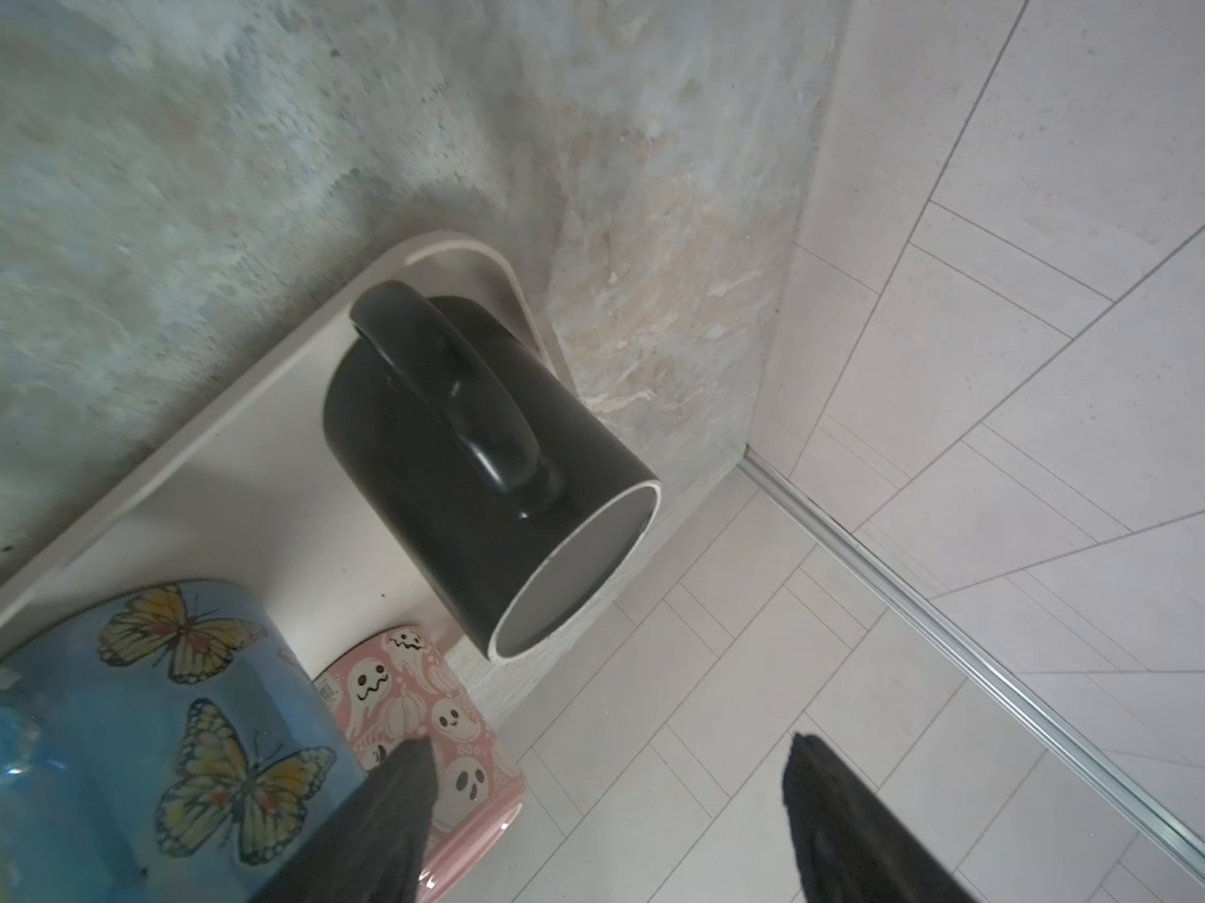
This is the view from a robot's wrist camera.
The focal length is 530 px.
What's the handle at x=408, y=332's width? Report lengths in inches. -> 0.6
Which object, the handle at x=408, y=332 or the pale-blue glazed mug at x=150, y=756, has more distance to the camera? -> pale-blue glazed mug
Not the pixel distance, the real one: how far is the handle at x=408, y=332 from the pale-blue glazed mug at x=150, y=756? Report lengths in inches. -> 5.3
